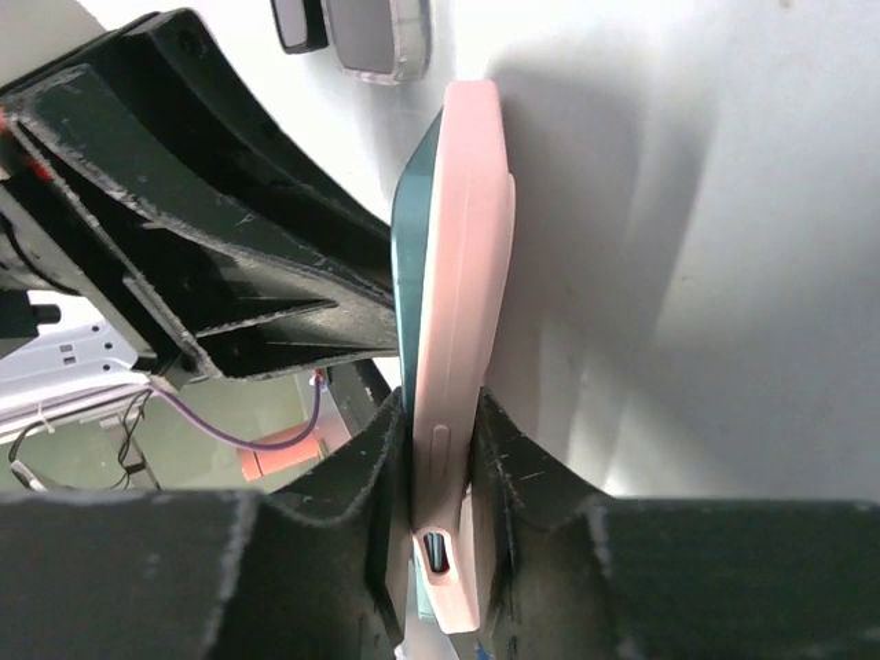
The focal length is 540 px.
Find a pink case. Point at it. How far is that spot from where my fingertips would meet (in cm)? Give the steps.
Where the fingertips would meet: pixel (441, 394), depth ≈ 14.9 cm
Pink case: pixel (472, 198), depth ≈ 9.1 cm
Forward = object depth - fingertip depth = 9.1 - 14.9 = -5.8 cm
Right of the fingertips ≈ 0.6 cm
Down from the fingertips ≈ -4.0 cm
Total distance = √(forward² + right² + down²) = √((-5.8)² + 0.6² + (-4.0)²) = 7.1 cm
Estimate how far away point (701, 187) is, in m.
0.086
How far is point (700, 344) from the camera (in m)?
0.096
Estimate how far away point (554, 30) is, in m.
0.107
